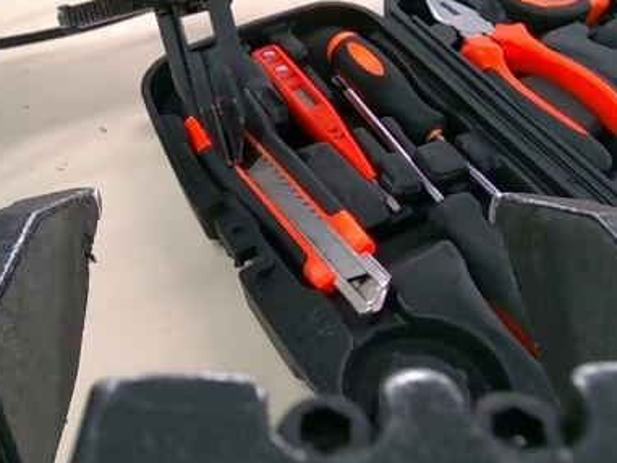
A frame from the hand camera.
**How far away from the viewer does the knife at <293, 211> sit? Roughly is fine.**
The depth is 269 millimetres.

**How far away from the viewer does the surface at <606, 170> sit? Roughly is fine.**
The depth is 293 millimetres.

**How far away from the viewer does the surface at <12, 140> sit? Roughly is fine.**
The depth is 324 millimetres.

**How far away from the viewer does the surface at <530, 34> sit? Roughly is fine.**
The depth is 365 millimetres.

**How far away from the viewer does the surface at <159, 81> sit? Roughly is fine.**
The depth is 319 millimetres.

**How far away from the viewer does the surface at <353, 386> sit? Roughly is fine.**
The depth is 231 millimetres.

